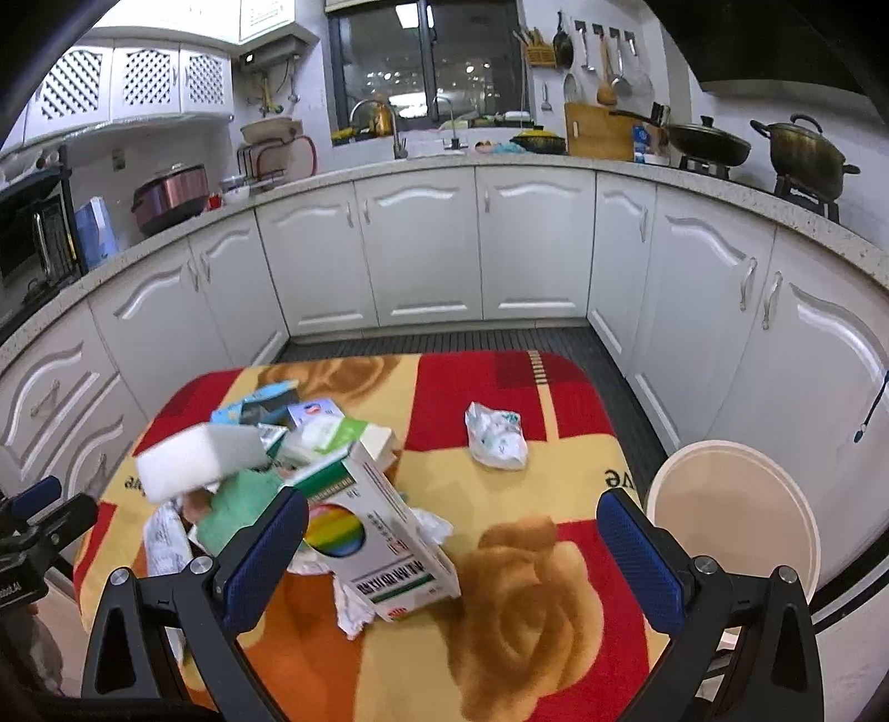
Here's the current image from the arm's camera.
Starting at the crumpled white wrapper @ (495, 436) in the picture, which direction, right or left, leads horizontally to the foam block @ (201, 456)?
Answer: Left
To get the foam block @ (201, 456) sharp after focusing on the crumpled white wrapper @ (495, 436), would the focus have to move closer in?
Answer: Yes
